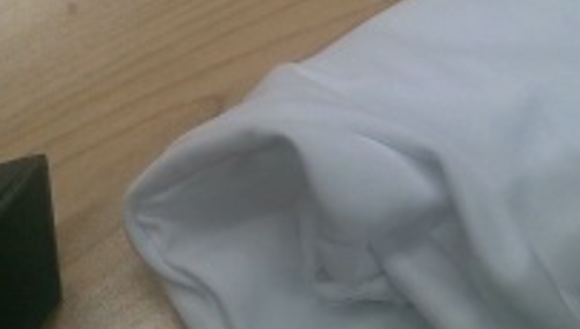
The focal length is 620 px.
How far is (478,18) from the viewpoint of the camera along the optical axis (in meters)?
0.12

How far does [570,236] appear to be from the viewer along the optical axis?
0.10m

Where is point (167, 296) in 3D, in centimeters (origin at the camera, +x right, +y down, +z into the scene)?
(-1.9, 2.0, 9.3)

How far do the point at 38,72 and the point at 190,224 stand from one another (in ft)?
0.18

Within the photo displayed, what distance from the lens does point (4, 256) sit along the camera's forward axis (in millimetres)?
73

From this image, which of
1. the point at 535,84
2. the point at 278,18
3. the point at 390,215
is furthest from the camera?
the point at 278,18

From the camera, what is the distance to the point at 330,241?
3.27 inches

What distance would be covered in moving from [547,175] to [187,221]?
0.06 m

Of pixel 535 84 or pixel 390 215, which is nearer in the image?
pixel 390 215

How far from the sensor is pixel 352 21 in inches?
5.20

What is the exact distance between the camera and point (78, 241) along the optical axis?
0.336ft

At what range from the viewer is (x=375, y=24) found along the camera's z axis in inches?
5.15

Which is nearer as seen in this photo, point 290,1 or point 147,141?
point 147,141

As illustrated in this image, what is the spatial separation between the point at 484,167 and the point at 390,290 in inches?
1.00

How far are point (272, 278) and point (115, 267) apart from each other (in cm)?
3.1

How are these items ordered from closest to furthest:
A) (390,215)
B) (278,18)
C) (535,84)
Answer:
(390,215) < (535,84) < (278,18)

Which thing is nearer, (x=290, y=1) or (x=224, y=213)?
(x=224, y=213)

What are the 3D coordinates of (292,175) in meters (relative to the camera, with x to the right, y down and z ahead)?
(0.000, 0.002, 0.084)

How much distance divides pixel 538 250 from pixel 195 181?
51mm

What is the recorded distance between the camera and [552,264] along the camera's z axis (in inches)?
3.61

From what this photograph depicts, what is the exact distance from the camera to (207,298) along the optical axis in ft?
0.28

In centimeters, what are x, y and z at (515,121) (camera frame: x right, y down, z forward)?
(3.7, -0.7, 10.2)
